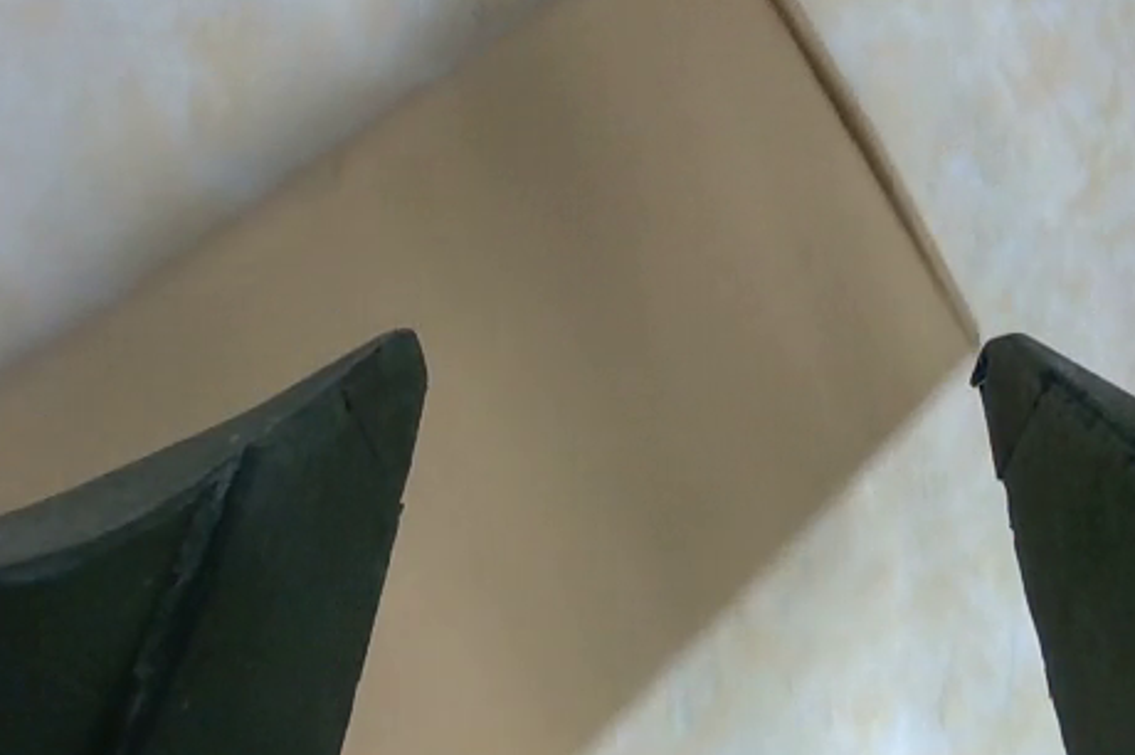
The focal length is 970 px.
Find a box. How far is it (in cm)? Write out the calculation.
Location: (650, 245)
Endpoints: (308, 170), (652, 676)
Size in pixels = sqrt((652 - 308)^2 + (676 - 170)^2) = 612 px
Physical size: about 17.8 cm
Distance from the camera = focal length * physical size / size in pixels = 970 * 17.8 / 612 = 28.2 cm
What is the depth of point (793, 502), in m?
0.309
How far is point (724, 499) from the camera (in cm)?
29.8
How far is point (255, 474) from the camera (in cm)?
9.5
